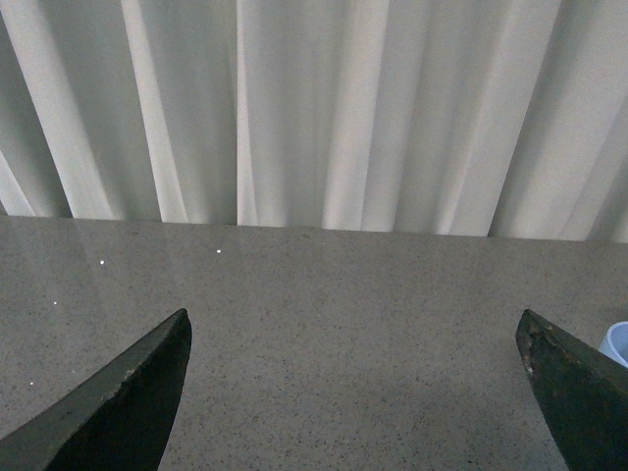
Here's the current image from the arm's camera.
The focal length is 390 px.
Operator: Estimate depth: the spot at pixel 231,385. [mm] Digits only.
Robot: 402
Operator: Find the distance between the spot at pixel 151,116 and the camera. [mm] Digits only.
Robot: 561
Operator: Ranking the spot at pixel 409,375 and the spot at pixel 181,312 by distance from the camera, which comes out farther?
Robot: spot at pixel 409,375
Operator: Where along the depth axis is the spot at pixel 58,152, counting from the camera? [mm] Digits only.
Robot: 609
Operator: what depth is the spot at pixel 65,197 at
[mm] Digits only.
Robot: 698
Operator: Report the depth value at the spot at pixel 84,96. [mm] Digits only.
Robot: 566
Operator: How distant is the spot at pixel 58,152 from the spot at pixel 65,197? [mm] Digits only.
Robot: 117
